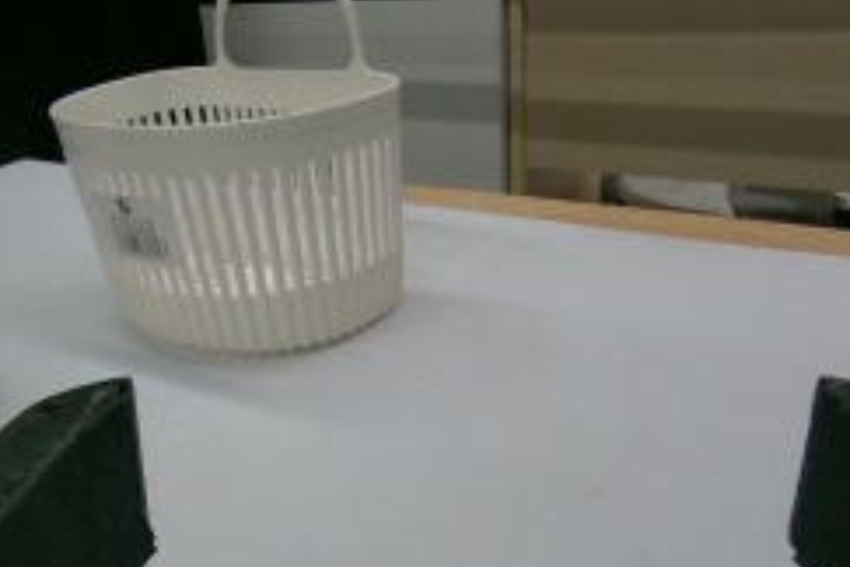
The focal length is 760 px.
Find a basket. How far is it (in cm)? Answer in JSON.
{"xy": [236, 162], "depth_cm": 28.1}
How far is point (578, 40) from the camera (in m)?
1.376
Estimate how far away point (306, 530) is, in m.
0.232
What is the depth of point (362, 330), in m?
0.344
